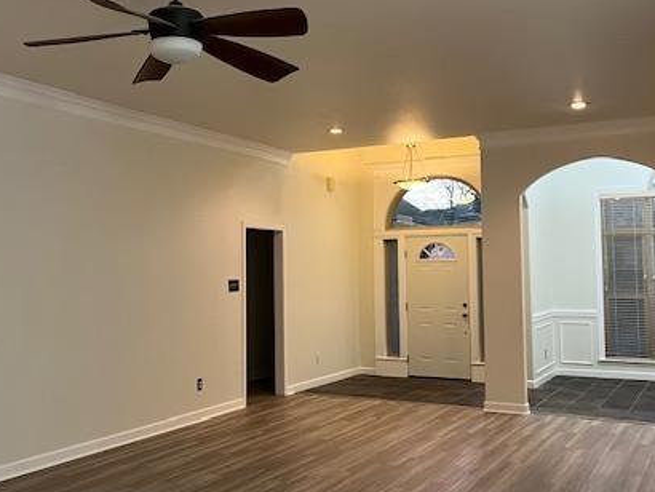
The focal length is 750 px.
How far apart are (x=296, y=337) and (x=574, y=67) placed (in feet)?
15.6

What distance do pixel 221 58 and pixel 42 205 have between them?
248 centimetres

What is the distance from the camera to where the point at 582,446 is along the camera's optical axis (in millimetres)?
6346

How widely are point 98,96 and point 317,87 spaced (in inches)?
67.4

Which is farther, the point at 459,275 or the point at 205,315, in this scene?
the point at 459,275

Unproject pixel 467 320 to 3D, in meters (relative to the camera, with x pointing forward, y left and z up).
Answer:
(9.99, -1.79, -0.95)

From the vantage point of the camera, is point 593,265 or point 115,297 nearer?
point 115,297

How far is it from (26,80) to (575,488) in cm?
467

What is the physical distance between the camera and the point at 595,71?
5444mm

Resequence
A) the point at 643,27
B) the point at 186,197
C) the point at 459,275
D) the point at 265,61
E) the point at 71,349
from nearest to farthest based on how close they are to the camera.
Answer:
the point at 265,61
the point at 643,27
the point at 71,349
the point at 186,197
the point at 459,275

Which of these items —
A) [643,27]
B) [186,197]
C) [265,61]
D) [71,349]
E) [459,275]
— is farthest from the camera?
[459,275]

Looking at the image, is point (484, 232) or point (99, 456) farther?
point (484, 232)

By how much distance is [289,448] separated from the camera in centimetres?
615

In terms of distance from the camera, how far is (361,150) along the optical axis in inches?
409

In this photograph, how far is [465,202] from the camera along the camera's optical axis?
10196 millimetres

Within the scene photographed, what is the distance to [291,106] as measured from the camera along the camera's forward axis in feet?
20.5

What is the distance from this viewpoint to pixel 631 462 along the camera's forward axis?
584cm

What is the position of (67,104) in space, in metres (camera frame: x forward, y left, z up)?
(5.67, 2.01, 1.10)

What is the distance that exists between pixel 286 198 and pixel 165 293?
8.20 feet

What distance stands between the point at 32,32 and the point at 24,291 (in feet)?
6.41

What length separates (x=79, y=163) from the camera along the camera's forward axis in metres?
5.79

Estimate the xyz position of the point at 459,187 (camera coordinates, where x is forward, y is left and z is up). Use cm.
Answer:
(1026, -174, 78)

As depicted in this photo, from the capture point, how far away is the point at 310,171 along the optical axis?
931 centimetres
